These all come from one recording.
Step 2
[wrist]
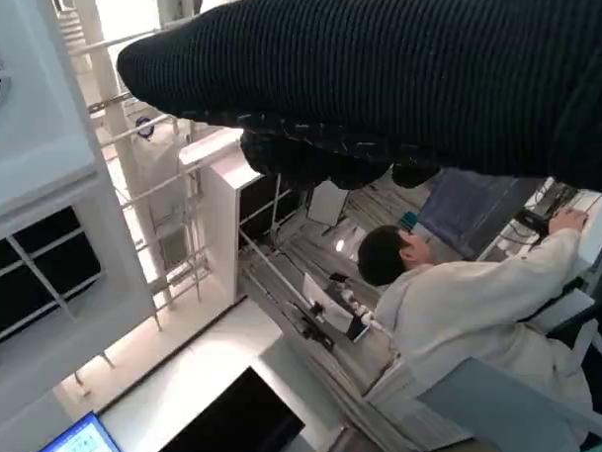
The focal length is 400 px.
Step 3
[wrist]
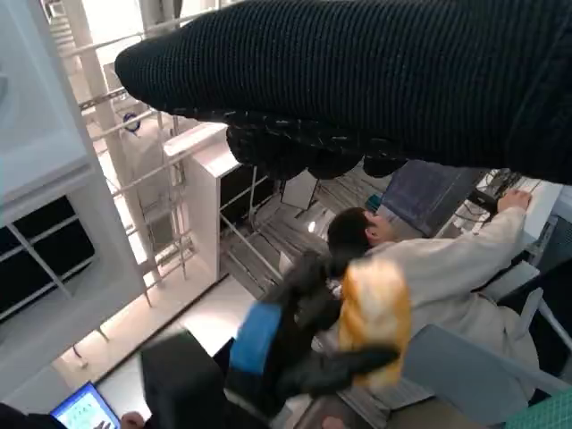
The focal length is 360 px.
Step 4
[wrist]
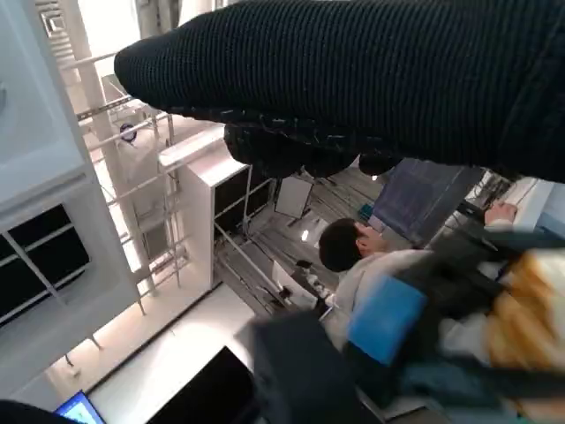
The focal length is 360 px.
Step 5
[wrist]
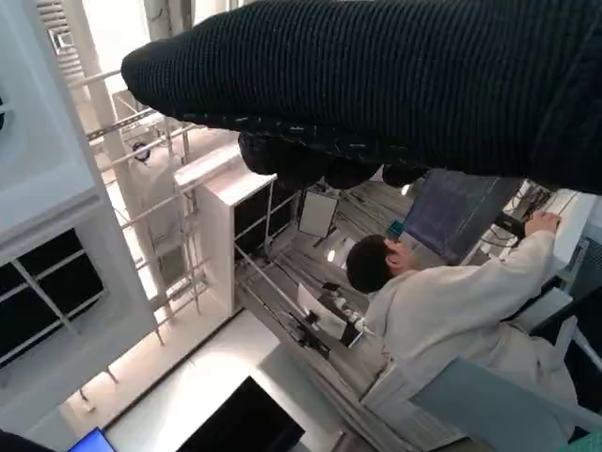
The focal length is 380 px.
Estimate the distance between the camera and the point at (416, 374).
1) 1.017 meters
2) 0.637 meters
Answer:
1
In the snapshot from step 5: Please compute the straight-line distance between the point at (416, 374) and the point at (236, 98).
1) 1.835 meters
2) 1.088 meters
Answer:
2
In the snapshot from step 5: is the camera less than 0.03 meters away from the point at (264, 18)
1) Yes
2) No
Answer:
2
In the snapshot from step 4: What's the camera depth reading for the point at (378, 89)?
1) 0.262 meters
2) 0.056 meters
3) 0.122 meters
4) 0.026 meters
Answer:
2
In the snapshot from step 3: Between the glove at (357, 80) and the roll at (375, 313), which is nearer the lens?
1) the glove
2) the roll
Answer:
1
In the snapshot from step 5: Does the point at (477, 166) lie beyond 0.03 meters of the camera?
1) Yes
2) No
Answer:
1
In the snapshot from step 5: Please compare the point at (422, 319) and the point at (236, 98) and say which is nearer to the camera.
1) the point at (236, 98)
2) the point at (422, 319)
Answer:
1
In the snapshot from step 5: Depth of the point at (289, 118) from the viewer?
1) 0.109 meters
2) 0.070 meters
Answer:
2
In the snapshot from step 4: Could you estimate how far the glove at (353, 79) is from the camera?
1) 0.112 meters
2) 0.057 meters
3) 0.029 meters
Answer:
2
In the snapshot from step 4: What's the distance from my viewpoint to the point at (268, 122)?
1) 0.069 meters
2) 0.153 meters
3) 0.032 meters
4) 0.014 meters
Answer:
1
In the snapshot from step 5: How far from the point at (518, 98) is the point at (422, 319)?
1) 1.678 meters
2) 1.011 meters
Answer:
2
